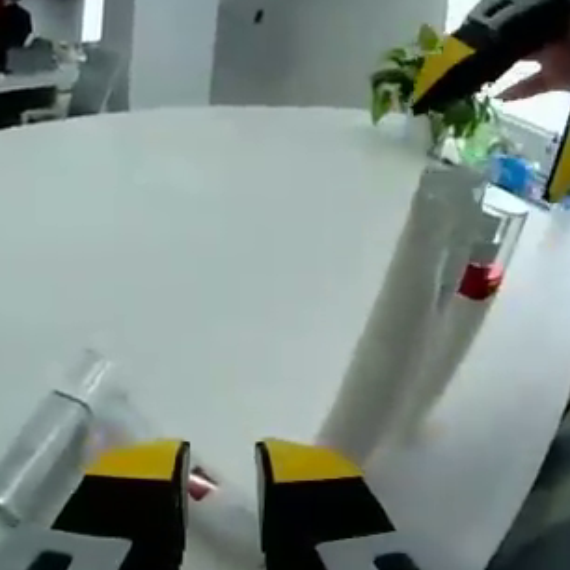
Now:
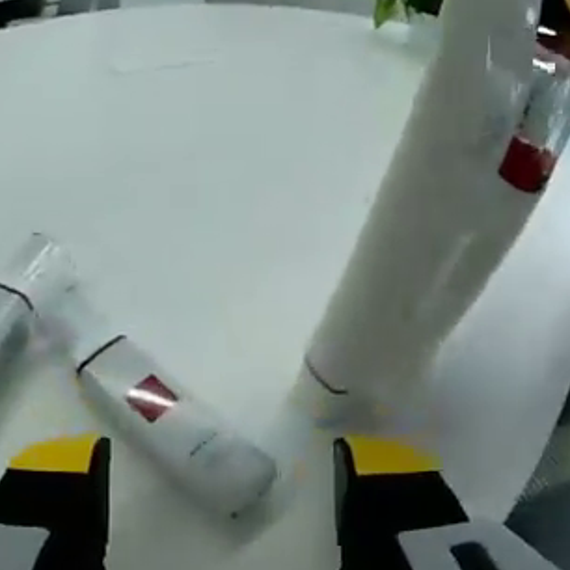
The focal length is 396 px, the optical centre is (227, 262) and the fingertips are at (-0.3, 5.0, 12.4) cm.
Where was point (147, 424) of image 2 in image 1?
[196, 502]
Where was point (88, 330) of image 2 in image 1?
[139, 430]
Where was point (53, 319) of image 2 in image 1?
[107, 420]
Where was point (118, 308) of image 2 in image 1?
[159, 411]
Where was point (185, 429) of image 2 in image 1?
[223, 506]
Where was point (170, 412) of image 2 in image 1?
[212, 493]
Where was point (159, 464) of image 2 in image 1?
[203, 533]
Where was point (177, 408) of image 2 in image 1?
[218, 490]
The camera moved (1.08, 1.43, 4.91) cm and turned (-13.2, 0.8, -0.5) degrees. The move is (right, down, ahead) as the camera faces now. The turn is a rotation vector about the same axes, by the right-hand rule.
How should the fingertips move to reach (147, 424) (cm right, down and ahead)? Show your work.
Same point in image 1: (196, 502)
Lens distortion: significant, but it mostly cancels in the depth
Without the rotation = (196, 502) rotated by (13.2, -0.8, 0.5) degrees = (192, 391)
Disparity in x = 192 − 147 = 45 px
Pixels from centre = 192 − 227 = -35 px
Depth = (focal length × move right − pixels from centre × move ahead) / disparity = (396 × 1.08 − (-35) × 4.91) / 45 = (427.68 − (-171.85)) / 45 = 599.53 / 45 = 13.3 cm
Right of the camera ≈ -2.9 cm
Down from the camera ≈ 5.9 cm
From the fingertips = (right, down, depth) − fingertips = (-2.9, 5.9, 13.3) − (-0.3, 5.0, 12.4) = (-2.6, 0.9, 0.9) cm
Between the fingers? maybe
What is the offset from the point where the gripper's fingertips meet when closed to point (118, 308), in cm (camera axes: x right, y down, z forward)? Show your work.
Same point in image 1: (159, 411)
Lens distortion: small
Without the rotation = (159, 411) rotated by (13.2, -0.8, 0.5) degrees = (156, 313)
Disparity in x = 156 − 118 = 38 px
Pixels from centre = 156 − 227 = -71 px
Depth = (focal length × move right − pixels from centre × move ahead) / disparity = (396 × 1.08 − (-71) × 4.91) / 38 = (427.68 − (-348.61)) / 38 = 776.29 / 38 = 20.4 cm
Right of the camera ≈ -5.8 cm
Down from the camera ≈ 2.4 cm
From the fingertips = (right, down, depth) − fingertips = (-5.8, 2.4, 20.4) − (-0.3, 5.0, 12.4) = (-5.5, -2.6, 8.0) cm
Between the fingers? no
